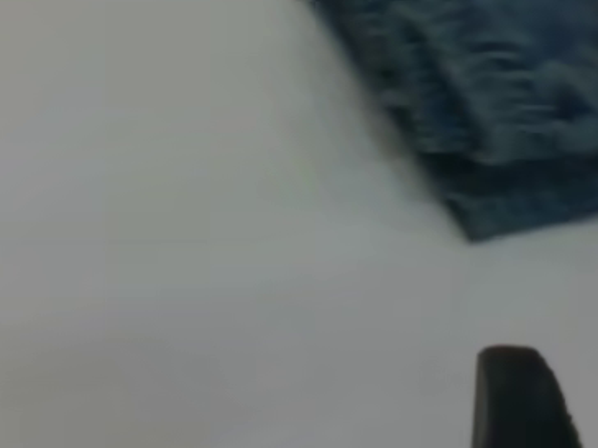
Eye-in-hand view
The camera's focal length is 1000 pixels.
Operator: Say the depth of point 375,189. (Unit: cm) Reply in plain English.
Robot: From the lens, point 375,189 is about 50.3 cm away.
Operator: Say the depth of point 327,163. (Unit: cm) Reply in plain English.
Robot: From the lens, point 327,163 is about 50.9 cm away.
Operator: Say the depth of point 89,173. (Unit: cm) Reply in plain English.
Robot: From the lens, point 89,173 is about 49.5 cm away.
